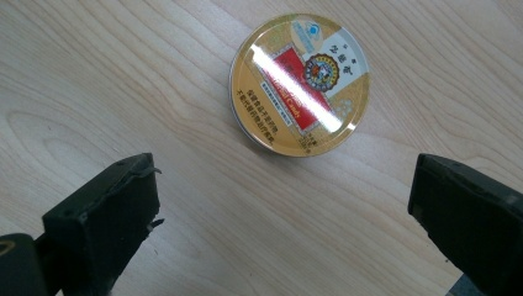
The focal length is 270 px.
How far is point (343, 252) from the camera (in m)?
0.166
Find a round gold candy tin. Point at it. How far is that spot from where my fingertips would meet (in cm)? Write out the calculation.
Where the fingertips would meet: at (282, 163), depth ≈ 11.2 cm
Round gold candy tin: at (299, 88), depth ≈ 12.9 cm
Forward = object depth - fingertip depth = 12.9 - 11.2 = 1.7 cm
Right of the fingertips ≈ 0.9 cm
Down from the fingertips ≈ -3.5 cm
Total distance = √(forward² + right² + down²) = √(1.7² + 0.9² + (-3.5)²) = 4.0 cm
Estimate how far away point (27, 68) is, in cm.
13.4
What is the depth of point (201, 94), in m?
0.146
